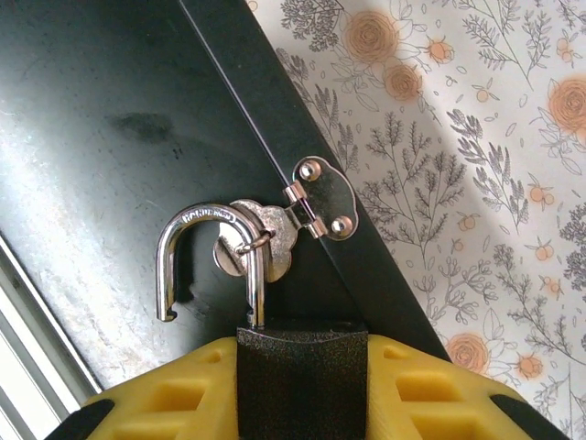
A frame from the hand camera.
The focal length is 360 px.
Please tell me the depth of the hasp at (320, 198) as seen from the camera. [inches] 3.6
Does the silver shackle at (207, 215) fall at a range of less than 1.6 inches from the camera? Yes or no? No
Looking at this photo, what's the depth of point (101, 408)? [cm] 6.1
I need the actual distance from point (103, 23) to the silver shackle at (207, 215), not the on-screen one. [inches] 2.2
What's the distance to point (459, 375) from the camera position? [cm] 7.0
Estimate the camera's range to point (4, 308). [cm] 25.0
